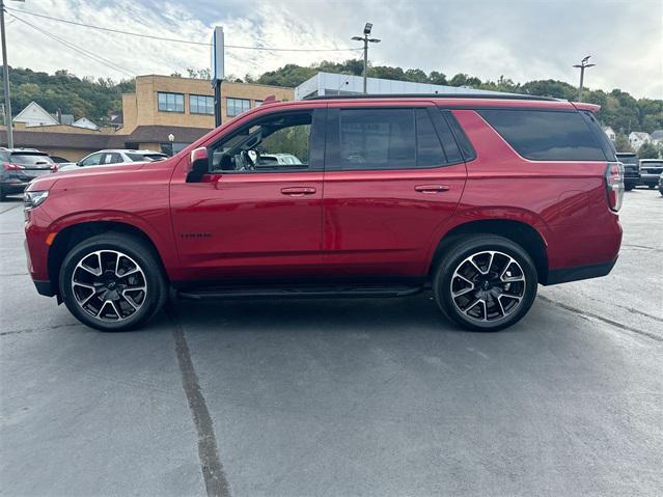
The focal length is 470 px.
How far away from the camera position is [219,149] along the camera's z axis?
4.15 m

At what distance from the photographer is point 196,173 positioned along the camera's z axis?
3904 millimetres

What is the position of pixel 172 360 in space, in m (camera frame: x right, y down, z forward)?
(-1.23, 0.87, 3.64)

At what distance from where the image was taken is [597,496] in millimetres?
2209

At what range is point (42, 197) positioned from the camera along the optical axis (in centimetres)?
405

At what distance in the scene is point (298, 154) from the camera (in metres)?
4.22

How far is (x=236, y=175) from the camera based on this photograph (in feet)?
13.1

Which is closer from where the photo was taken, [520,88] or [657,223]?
[657,223]

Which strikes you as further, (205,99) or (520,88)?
(520,88)

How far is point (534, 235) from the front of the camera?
4.20 m

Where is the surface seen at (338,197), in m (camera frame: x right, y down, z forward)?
(0.06, -0.43, 3.96)

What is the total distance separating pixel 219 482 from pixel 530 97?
163 inches

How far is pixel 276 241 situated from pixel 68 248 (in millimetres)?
1911

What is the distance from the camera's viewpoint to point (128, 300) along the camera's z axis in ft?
13.6

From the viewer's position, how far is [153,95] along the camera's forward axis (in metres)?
42.1

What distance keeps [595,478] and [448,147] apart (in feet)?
8.92

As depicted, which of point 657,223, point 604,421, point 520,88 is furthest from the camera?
point 520,88

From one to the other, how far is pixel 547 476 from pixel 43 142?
49950 mm

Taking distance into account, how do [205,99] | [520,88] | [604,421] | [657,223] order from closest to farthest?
1. [604,421]
2. [657,223]
3. [205,99]
4. [520,88]

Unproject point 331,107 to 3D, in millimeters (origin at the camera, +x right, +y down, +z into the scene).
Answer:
(0, -1257, 4172)

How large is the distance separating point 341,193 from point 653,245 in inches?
289

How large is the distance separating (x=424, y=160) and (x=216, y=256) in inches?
78.8

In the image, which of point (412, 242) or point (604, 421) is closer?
point (604, 421)
